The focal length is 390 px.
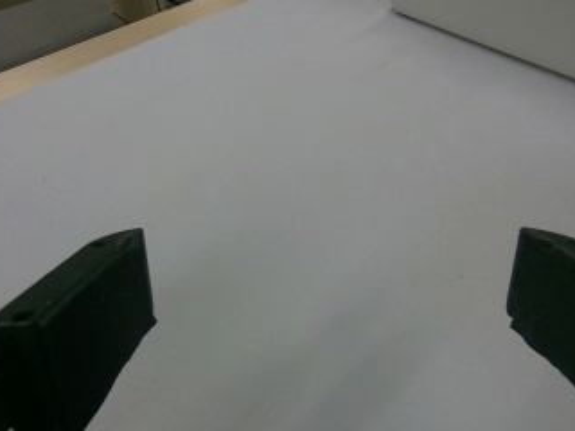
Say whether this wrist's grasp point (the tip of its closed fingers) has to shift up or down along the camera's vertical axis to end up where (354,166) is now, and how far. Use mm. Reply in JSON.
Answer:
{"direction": "up", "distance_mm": 41}

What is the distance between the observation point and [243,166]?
267 mm

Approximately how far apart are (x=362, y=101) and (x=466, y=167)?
3.89 inches

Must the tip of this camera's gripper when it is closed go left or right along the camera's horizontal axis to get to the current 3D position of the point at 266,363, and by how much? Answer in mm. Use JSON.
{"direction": "left", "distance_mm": 22}

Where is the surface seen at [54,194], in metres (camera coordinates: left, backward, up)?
(0.151, -0.257, 0.013)

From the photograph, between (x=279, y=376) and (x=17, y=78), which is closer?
(x=279, y=376)

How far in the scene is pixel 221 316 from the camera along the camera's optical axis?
0.197 metres

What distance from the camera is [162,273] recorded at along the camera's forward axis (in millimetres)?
215

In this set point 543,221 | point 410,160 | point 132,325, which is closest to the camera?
point 132,325

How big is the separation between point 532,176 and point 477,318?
0.115m

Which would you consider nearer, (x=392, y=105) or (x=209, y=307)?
(x=209, y=307)

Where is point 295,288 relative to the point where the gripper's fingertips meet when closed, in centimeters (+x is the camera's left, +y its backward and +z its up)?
(0.8, -9.3, -3.1)

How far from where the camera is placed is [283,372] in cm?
17.8

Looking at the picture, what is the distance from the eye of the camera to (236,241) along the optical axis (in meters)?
0.227

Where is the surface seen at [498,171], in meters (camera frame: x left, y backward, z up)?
(-0.139, -0.251, 0.029)

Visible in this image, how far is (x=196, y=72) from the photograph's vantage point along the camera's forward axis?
1.140ft

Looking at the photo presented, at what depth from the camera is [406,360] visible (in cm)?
17.9

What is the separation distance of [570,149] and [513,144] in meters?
0.037

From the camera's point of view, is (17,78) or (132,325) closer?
(132,325)

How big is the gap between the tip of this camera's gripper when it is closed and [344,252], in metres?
0.108

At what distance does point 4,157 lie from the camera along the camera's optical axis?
0.929 feet

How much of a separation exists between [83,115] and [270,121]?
149mm

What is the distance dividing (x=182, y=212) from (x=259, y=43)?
0.215 meters

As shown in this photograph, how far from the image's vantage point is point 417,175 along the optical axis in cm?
25.4

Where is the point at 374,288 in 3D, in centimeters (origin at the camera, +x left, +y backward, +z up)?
(-4.6, -20.3, -3.8)

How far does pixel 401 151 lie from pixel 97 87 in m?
0.261

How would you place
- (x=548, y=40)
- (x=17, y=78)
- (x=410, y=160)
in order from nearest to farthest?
(x=410, y=160) → (x=548, y=40) → (x=17, y=78)
